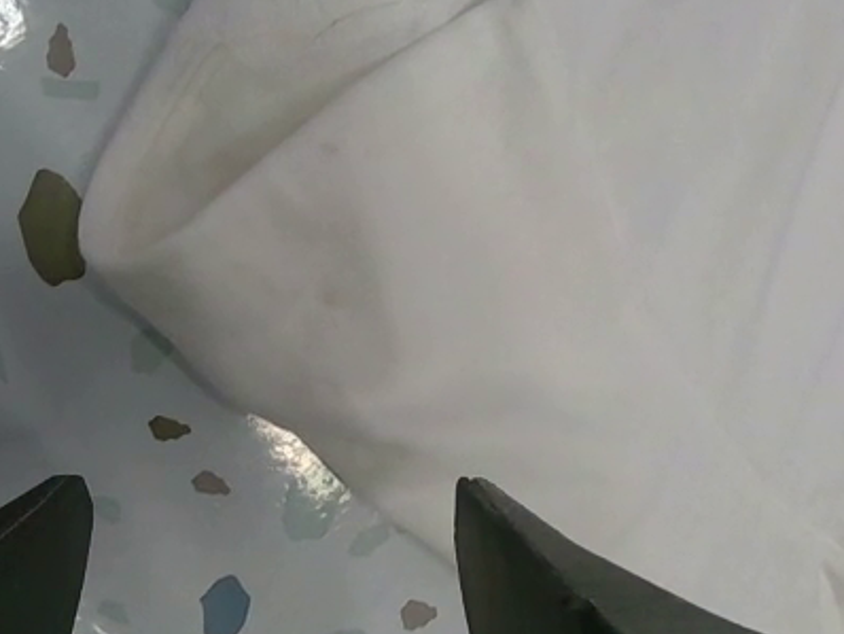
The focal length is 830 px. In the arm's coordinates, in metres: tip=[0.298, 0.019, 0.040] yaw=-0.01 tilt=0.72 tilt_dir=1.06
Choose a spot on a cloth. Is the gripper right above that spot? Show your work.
Cloth: at (539, 170)
Going straight down, the gripper lands at: (215, 441)
Gap right in the picture ≈ 0.076 m
Gap up in the picture ≈ 0.057 m
Picture right, in the arm's axes = (cos(yaw), sin(yaw)) = (cos(-0.01), sin(-0.01)) = (1.000, -0.010)
Picture up, in the arm's axes = (-sin(yaw), cos(yaw)) = (0.010, 1.000)
Move = gap right · picture right + gap up · picture up = 0.076 · (1.000, -0.010) + 0.057 · (0.010, 1.000) = (0.077, 0.056) m
New position = tip + move = (0.298, 0.019) + (0.077, 0.056) = (0.375, 0.075) m
Distance to move = √(0.077² + 0.056²) = 0.095 m
Lined up (within 0.02 m)? 0.095 ≥ 0.02, so no
